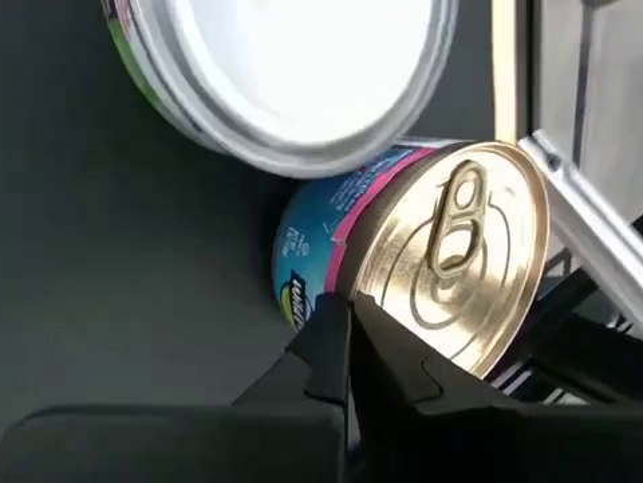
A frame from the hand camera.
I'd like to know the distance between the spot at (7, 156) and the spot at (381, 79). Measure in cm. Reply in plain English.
About 9.5 centimeters, straight-line.
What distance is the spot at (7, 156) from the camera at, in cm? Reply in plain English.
Close to 10.0 centimeters.
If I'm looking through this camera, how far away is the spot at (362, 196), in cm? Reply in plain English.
Somewhere near 12.1 centimeters.
